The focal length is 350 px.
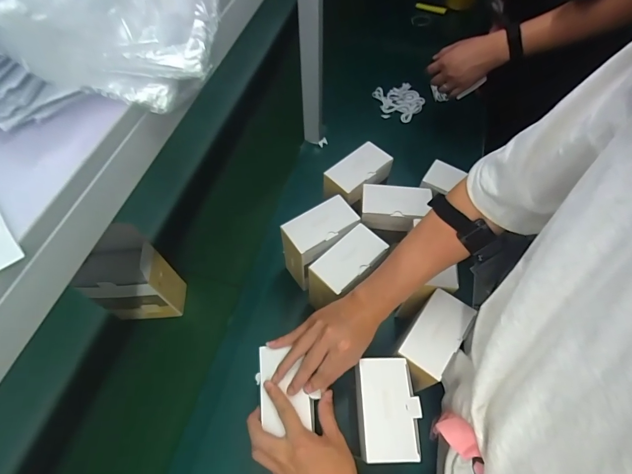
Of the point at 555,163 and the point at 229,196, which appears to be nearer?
the point at 555,163

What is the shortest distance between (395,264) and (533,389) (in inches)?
8.16

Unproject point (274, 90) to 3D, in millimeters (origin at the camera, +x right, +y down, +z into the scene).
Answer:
(-115, -404, 971)

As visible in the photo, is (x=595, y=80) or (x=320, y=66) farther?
(x=320, y=66)

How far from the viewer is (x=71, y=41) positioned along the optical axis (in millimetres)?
258

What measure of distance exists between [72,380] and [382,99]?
3.043ft

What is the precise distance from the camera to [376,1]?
1299mm

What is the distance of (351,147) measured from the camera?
0.90 m

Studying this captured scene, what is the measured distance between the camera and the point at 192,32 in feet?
1.03

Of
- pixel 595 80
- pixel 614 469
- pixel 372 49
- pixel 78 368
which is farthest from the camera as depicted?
pixel 372 49

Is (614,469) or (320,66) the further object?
(320,66)

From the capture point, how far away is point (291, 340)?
475 mm

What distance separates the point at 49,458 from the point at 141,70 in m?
0.61

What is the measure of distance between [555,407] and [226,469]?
0.53 m

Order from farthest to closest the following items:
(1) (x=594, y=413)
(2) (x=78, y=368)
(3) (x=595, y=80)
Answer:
(2) (x=78, y=368), (3) (x=595, y=80), (1) (x=594, y=413)

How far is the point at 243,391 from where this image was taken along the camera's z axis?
646mm

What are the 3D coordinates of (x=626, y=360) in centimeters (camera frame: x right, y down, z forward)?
(19.0, 7.6, 21.5)

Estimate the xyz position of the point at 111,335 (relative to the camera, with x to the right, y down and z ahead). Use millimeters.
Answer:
(-371, 178, 637)

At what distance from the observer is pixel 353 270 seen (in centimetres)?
54.2

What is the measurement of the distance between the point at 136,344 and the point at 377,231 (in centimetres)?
48.5

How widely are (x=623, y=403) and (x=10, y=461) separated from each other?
0.76 m

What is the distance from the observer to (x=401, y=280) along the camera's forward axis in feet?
1.47

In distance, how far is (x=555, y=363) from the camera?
0.890ft
